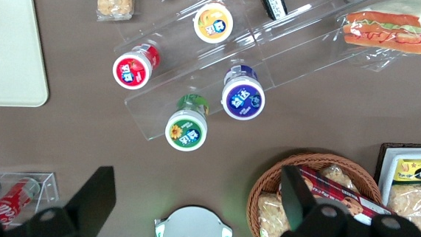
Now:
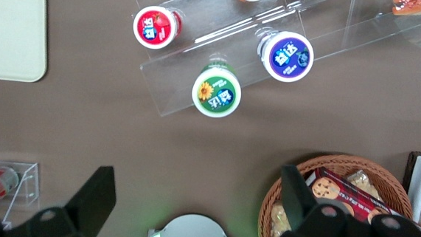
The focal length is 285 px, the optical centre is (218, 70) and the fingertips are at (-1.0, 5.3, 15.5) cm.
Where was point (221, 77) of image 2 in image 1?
[187, 120]
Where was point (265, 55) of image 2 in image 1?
[223, 99]
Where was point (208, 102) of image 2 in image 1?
[179, 140]
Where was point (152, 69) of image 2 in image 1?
[135, 102]
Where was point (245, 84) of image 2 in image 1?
[217, 110]
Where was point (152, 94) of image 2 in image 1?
[137, 123]
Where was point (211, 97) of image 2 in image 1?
[181, 136]
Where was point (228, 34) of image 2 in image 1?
[198, 68]
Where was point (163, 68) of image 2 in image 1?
[144, 101]
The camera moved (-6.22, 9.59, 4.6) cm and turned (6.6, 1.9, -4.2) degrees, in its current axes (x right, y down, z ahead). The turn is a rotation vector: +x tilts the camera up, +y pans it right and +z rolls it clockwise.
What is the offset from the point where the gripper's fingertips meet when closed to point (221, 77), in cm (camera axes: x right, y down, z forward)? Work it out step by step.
Same point in image 1: (187, 120)
Lens distortion: small
Without the rotation = (187, 120) rotated by (-6.6, -1.9, 4.2) degrees = (171, 152)
Shift in y = 152 - 77 = 75 px
Pixels from centre = 152 - 70 = 82 px
Depth = (focal length * move down - pixels from centre * move ahead) / shift = (285 * 9.59 - 82 * 4.6) / 75 = (2733.15 - 377.2) / 75 = 2355.95 / 75 = 31.4 cm
Right of the camera = (x - centre x) * depth / focal length = (221 - 218) * 31.4 / 285 = 0.3 cm
Down from the camera = (y - centre y) * depth / focal length = (77 - 70) * 31.4 / 285 = 0.8 cm
Offset = (right, down, depth) - fingertips = (0.3, 0.8, 31.4) - (-1.0, 5.3, 15.5) = (1.3, -4.5, 15.9) cm
Between the fingers? no
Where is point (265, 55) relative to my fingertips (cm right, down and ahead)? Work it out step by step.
Same point in image 1: (223, 99)
Lens distortion: small
Without the rotation = (223, 99) rotated by (-6.6, -1.9, 4.2) degrees = (210, 133)
Shift in y = 133 - 55 = 78 px
Pixels from centre = 133 - 70 = 63 px
Depth = (focal length * move down - pixels from centre * move ahead) / shift = (285 * 9.59 - 63 * 4.6) / 78 = (2733.15 - 289.8) / 78 = 2443.35 / 78 = 31.3 cm
Right of the camera = (x - centre x) * depth / focal length = (265 - 218) * 31.3 / 285 = 5.2 cm
Down from the camera = (y - centre y) * depth / focal length = (55 - 70) * 31.3 / 285 = -1.6 cm
Offset = (right, down, depth) - fingertips = (5.2, -1.6, 31.3) - (-1.0, 5.3, 15.5) = (6.2, -6.9, 15.8) cm
Between the fingers? no
